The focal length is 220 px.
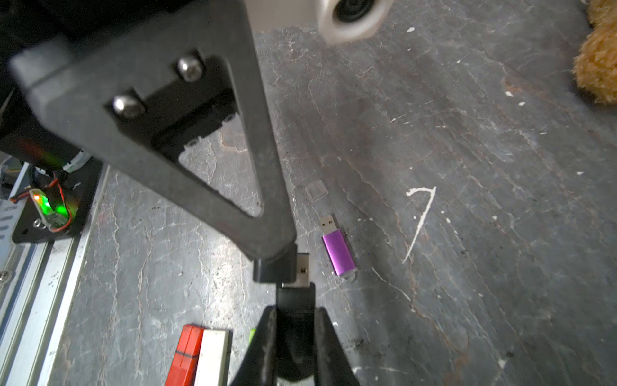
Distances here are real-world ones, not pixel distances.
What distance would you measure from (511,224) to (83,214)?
0.396 m

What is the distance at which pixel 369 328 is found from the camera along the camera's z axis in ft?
0.513

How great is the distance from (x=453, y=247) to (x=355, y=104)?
0.512ft

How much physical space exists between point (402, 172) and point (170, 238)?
0.224 m

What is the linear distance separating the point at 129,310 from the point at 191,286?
0.185 ft

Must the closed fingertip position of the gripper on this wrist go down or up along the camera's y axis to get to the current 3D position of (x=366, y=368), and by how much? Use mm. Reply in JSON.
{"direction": "down", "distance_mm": 61}

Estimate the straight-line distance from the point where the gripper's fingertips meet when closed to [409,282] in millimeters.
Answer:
110

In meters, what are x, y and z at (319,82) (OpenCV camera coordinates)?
(0.026, -0.122, 0.254)

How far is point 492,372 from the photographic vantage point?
0.138 meters

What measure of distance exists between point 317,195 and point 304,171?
27 mm

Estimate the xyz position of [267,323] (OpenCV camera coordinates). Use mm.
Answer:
(-11, 47, 84)

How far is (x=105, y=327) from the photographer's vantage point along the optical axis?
7.18 inches

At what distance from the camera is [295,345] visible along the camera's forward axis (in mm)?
87

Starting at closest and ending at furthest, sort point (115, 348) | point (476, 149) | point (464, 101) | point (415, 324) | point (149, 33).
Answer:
point (149, 33) → point (415, 324) → point (115, 348) → point (476, 149) → point (464, 101)

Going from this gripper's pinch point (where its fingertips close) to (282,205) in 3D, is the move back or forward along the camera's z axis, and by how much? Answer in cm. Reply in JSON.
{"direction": "back", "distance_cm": 1.9}

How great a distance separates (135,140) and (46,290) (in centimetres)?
25.2

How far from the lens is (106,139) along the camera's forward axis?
0.204ft

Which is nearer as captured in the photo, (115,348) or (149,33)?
(149,33)

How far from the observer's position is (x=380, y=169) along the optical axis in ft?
0.663

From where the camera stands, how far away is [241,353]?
0.162 m

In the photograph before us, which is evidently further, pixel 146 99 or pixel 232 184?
pixel 232 184

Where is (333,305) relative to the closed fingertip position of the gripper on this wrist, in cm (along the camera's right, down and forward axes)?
(2.7, 2.9, 7.0)

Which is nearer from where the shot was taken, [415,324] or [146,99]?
[146,99]

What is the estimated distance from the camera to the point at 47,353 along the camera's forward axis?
0.594 feet

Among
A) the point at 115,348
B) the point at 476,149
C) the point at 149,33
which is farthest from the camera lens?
the point at 476,149

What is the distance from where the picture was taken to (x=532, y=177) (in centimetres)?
18.1

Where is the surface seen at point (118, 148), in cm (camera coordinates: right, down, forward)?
(-5.2, -1.2, 6.3)
